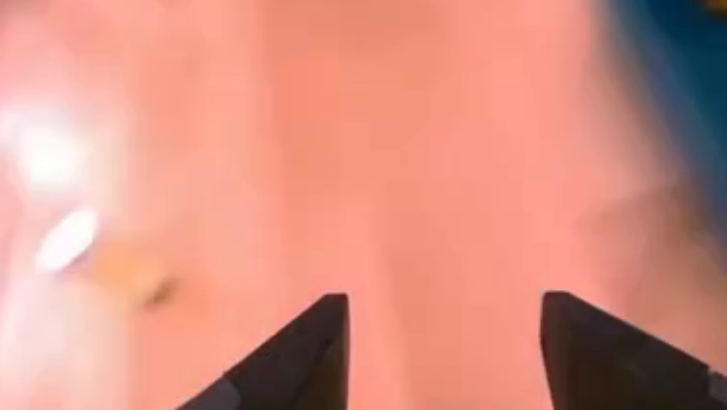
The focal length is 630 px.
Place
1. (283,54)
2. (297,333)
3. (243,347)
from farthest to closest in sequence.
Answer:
(283,54) > (243,347) > (297,333)

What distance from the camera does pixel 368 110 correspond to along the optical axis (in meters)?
0.341

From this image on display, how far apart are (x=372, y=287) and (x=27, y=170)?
0.941 ft

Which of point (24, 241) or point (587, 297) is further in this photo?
point (24, 241)

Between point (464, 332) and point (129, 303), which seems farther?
point (129, 303)

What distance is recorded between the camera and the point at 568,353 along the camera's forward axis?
0.100 metres

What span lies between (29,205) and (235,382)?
0.403 metres

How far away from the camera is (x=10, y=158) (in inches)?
17.93

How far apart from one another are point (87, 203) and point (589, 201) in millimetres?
301

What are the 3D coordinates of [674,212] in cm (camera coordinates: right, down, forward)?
(12.7, 0.3, 24.6)

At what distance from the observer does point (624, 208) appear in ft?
0.840

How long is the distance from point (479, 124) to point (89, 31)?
0.342 metres

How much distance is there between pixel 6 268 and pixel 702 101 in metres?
0.404

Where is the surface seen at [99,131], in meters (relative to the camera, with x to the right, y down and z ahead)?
(-0.176, -0.049, 0.428)

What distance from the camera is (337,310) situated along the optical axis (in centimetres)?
9.9

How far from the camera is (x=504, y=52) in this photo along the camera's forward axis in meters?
0.322

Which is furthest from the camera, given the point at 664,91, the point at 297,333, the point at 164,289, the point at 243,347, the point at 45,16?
the point at 45,16

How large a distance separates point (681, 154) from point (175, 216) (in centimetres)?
26.5

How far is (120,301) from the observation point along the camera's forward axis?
1.140 feet

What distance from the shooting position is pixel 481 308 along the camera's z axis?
0.261m

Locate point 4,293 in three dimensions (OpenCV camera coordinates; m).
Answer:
(-0.218, 0.054, 0.389)

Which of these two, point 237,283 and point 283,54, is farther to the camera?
point 283,54

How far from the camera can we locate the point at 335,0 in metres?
0.395
